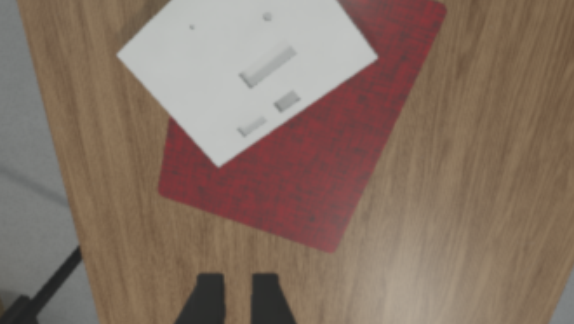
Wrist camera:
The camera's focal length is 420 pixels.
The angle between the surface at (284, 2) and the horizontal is 0°.
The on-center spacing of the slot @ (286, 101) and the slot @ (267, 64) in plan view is 4 centimeters.
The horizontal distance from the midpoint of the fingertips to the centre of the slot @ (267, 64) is 7 centimeters.
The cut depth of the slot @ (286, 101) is 1 centimeter.
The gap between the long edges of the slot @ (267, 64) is 2 centimeters.
